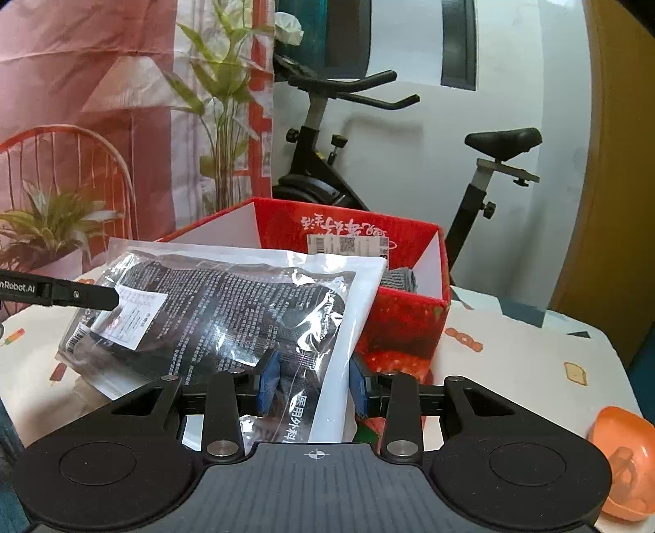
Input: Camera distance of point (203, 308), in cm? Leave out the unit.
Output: 16.9
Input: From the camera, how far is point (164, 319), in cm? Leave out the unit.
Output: 17.1
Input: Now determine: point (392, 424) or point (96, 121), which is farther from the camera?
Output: point (96, 121)
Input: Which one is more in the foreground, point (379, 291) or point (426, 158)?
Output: point (379, 291)
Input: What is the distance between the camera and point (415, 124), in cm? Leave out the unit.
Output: 103.0
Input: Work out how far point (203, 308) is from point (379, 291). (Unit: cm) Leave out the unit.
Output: 13.5
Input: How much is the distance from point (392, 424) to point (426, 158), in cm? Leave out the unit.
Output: 120.8
